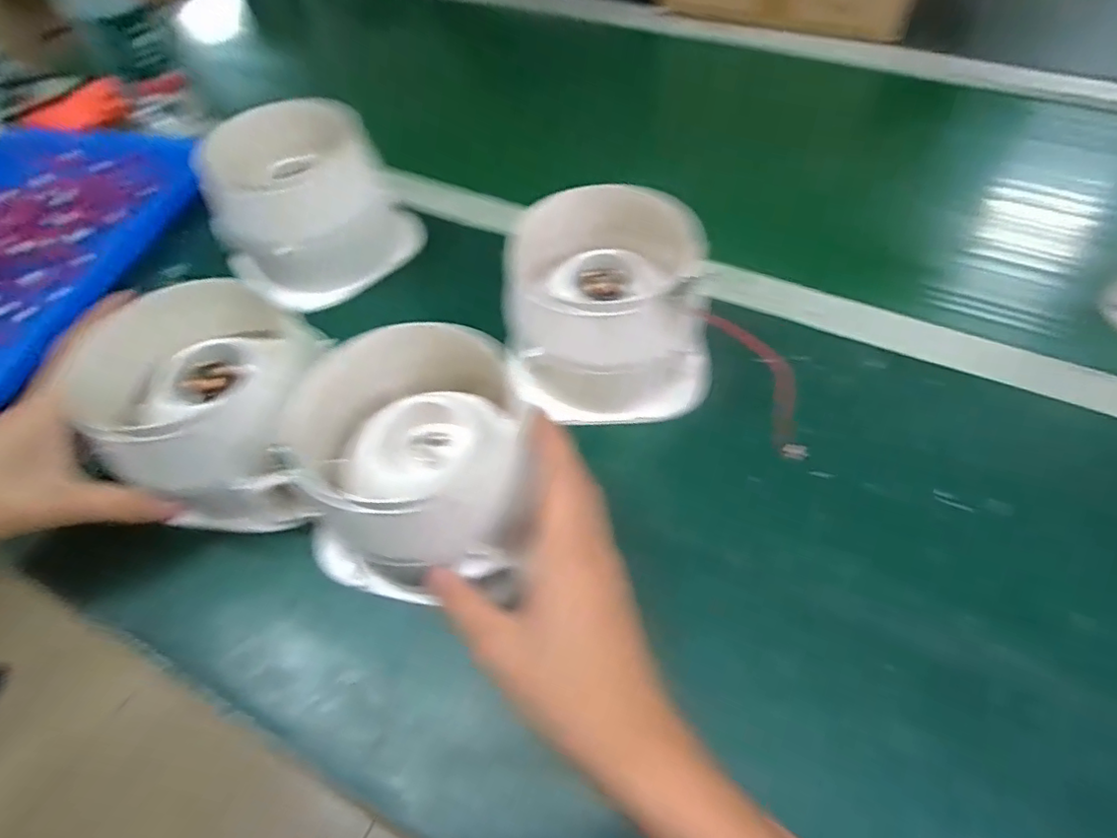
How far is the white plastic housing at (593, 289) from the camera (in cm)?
38.8
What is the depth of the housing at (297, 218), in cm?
47.3
